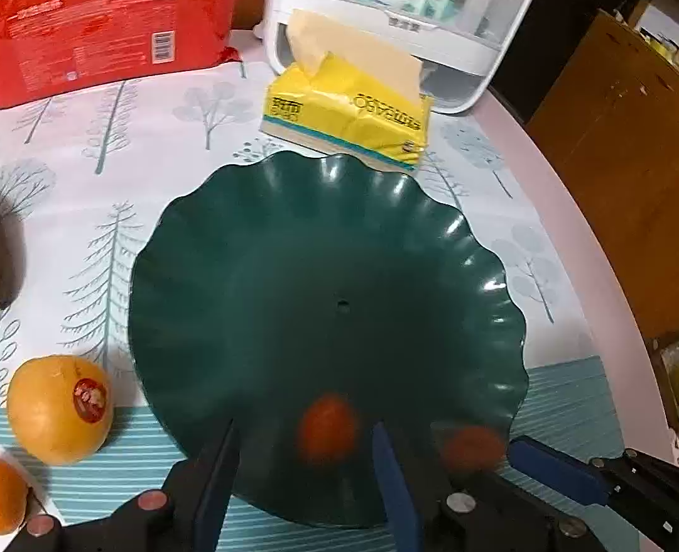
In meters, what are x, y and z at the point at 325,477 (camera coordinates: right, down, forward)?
(-0.006, 0.095, 0.167)

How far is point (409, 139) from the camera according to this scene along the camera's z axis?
28.8 cm

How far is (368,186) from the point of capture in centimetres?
27.7

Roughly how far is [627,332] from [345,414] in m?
0.329

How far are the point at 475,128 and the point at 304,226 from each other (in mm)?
302

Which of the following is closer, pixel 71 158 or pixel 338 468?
pixel 338 468

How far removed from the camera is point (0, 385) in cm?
14.8

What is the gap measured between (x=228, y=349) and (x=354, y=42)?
0.907ft

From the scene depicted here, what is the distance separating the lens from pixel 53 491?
13.1cm

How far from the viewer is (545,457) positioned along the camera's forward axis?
15.0 cm

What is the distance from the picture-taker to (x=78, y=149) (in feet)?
0.847

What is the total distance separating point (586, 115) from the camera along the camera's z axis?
4.838ft

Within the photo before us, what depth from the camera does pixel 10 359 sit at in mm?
158

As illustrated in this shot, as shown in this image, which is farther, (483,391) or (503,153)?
(503,153)

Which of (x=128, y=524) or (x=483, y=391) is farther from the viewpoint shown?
(x=483, y=391)

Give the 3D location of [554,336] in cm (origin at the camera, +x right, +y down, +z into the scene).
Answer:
(17.7, 4.3, 28.0)

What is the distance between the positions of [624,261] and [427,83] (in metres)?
1.478
